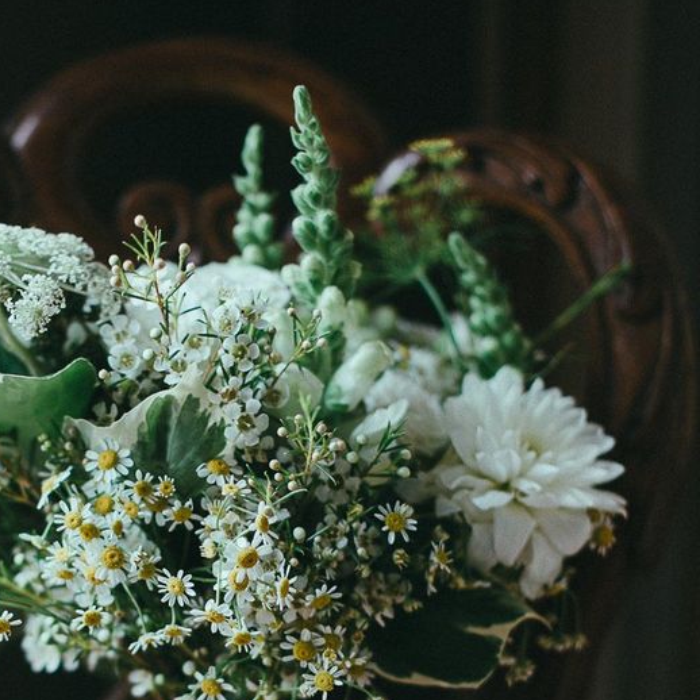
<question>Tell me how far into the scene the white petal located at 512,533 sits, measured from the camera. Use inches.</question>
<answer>It's about 25.3 inches away.</answer>
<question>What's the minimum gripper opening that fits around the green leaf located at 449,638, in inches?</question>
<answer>I'd say 1.5 inches.</answer>
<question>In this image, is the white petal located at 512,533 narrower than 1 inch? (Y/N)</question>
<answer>Y</answer>
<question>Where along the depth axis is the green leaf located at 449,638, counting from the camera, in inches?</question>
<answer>About 25.4 inches from the camera.</answer>
